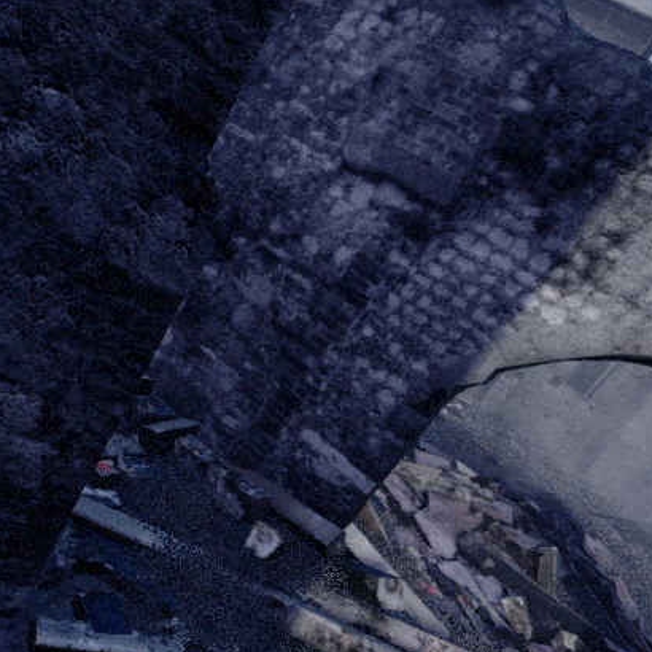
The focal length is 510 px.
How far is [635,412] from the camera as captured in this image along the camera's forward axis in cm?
1919

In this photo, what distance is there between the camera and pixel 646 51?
23956mm

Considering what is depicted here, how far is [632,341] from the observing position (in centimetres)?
347

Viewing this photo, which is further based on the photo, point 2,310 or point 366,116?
point 366,116

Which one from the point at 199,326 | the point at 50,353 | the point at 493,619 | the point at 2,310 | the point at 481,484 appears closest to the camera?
the point at 2,310

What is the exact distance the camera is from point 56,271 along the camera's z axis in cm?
166

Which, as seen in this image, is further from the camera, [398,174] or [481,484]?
[481,484]

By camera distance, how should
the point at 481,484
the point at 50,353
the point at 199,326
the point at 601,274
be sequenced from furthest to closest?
1. the point at 481,484
2. the point at 199,326
3. the point at 601,274
4. the point at 50,353

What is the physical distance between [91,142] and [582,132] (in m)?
3.19

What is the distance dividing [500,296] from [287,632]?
263 centimetres

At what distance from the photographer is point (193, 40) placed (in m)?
1.61

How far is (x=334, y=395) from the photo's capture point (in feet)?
13.2

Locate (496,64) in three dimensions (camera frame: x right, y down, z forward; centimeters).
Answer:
(112, -174, 383)

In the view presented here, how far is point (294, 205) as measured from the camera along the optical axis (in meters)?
4.22

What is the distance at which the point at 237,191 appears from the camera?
4351 millimetres

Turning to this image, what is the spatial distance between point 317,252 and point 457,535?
14.3 feet

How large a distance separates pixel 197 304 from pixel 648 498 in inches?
834

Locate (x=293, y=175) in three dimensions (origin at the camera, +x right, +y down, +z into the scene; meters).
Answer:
(-0.29, -1.17, 4.21)

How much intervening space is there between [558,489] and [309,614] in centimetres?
1209

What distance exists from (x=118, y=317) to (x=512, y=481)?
34.2 feet

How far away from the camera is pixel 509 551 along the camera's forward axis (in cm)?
658

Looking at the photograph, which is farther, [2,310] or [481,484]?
[481,484]

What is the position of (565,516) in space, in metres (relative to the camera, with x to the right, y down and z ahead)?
(4.07, 3.33, 9.05)
